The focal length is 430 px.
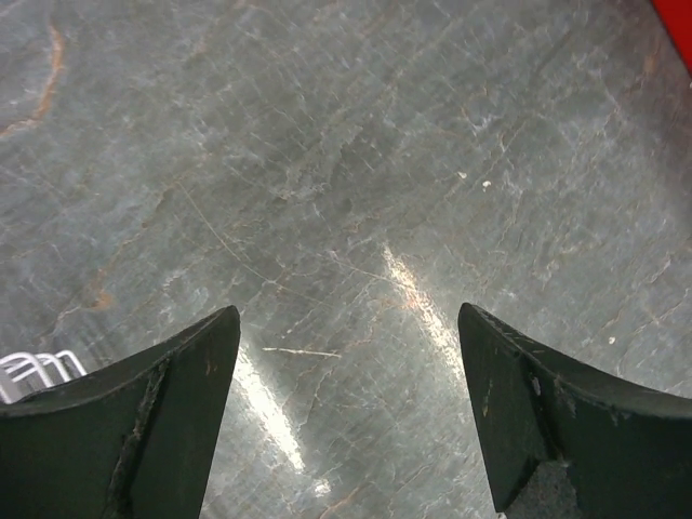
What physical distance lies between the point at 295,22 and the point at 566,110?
0.274 meters

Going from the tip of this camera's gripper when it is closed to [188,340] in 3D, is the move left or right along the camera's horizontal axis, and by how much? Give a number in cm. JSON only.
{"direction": "left", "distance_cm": 4.0}

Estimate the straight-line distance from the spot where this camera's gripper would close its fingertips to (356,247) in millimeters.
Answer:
230

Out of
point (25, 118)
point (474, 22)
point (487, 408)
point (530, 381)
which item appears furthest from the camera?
point (474, 22)

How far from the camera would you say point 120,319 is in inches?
13.45

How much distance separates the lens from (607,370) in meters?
0.420

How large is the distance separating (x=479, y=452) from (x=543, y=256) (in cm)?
19.5

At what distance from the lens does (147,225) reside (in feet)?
1.139

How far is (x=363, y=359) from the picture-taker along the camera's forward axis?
0.376 metres

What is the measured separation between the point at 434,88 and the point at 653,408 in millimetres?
380

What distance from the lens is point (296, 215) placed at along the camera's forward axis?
0.369 meters

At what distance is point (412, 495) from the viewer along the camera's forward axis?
38.1 centimetres

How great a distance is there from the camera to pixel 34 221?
0.332 metres

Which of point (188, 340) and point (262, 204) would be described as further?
point (262, 204)

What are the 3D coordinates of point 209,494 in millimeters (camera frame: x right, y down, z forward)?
(-119, 195, 350)

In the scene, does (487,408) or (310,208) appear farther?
(310,208)

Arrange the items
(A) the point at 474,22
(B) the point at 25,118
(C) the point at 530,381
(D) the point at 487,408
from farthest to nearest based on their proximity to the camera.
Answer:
(A) the point at 474,22 → (B) the point at 25,118 → (D) the point at 487,408 → (C) the point at 530,381

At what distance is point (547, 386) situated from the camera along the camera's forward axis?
83mm

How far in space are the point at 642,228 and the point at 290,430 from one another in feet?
1.315

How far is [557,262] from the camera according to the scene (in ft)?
1.352

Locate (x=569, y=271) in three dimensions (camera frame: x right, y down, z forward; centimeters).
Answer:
(21.3, 1.0, 41.4)

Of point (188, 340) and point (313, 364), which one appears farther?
point (313, 364)

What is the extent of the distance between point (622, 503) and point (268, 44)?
39.6 centimetres

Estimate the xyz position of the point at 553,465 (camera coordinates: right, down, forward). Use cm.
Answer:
(3.8, 3.9, 8.0)

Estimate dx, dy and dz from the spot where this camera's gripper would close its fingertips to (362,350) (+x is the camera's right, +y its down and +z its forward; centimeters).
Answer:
(1.1, 6.1, 22.7)

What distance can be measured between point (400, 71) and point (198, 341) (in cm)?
35.1

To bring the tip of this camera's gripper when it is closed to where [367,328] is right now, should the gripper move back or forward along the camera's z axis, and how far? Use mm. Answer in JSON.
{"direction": "forward", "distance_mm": 228}
